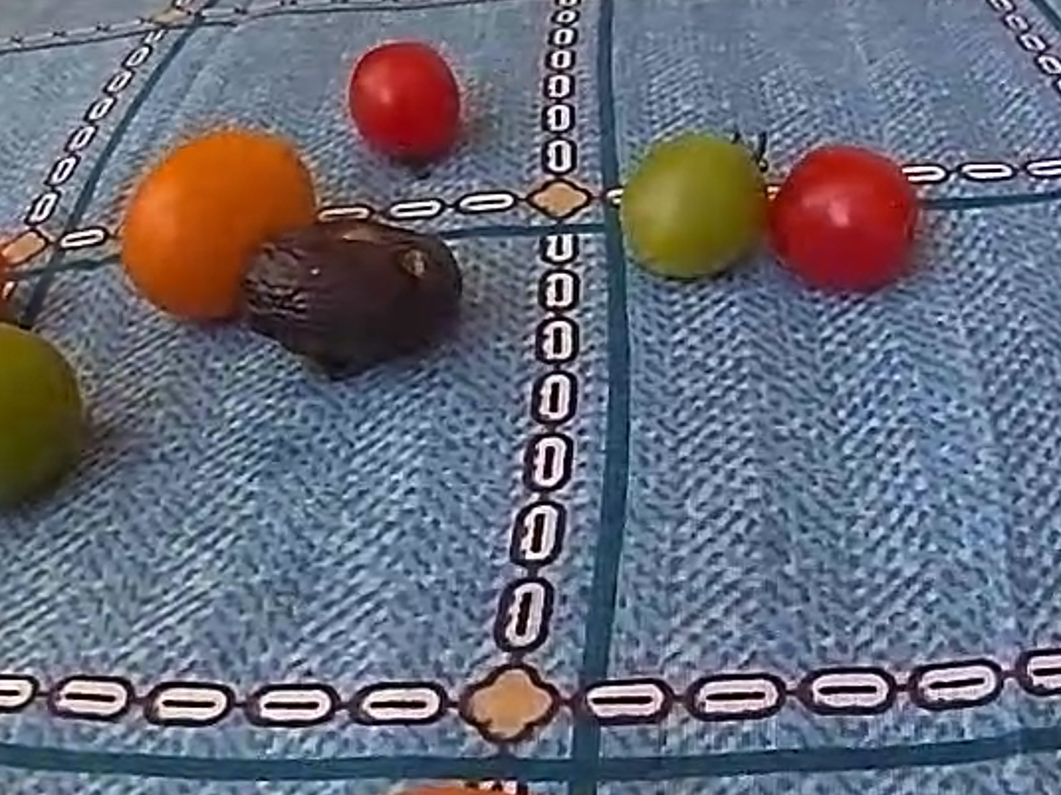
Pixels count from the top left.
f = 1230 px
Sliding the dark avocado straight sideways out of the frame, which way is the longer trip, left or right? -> right
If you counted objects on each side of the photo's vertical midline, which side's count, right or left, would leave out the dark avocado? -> right
